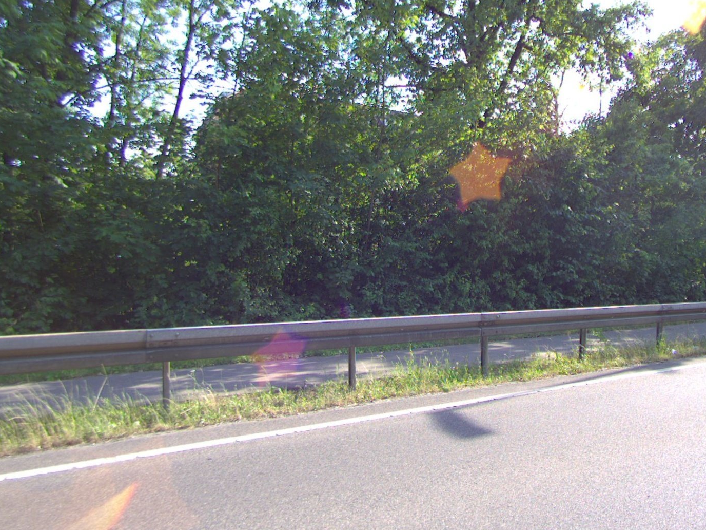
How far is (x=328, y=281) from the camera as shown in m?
10.6

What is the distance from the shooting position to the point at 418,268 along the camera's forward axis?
10964 millimetres

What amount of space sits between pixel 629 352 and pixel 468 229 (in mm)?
4183

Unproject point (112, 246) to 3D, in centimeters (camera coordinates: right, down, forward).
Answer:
(-440, -33, 981)

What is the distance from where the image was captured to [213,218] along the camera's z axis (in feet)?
27.0

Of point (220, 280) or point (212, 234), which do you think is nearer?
point (212, 234)

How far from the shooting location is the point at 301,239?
30.4ft

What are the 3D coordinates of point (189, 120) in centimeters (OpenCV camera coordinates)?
(-272, -232, 874)

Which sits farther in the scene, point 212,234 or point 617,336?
point 617,336

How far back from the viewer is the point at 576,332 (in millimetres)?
10340

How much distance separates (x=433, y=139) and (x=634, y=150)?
9.40m

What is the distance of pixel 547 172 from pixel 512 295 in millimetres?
3013

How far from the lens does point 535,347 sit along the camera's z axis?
8.38 m

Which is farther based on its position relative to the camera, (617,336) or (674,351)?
(617,336)

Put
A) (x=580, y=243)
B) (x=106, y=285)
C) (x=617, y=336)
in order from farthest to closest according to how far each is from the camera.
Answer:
(x=580, y=243) > (x=106, y=285) > (x=617, y=336)

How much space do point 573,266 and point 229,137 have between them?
841 cm

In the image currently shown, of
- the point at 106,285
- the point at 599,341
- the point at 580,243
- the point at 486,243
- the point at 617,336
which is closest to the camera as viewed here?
the point at 599,341

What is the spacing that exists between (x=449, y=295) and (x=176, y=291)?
17.4 ft

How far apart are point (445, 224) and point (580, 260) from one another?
3.70m

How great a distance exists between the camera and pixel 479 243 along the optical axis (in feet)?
36.5

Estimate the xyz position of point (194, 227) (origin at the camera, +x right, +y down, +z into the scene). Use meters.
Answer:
(-2.61, -0.60, 8.66)

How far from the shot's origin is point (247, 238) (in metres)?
8.85

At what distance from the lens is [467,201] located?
1205cm
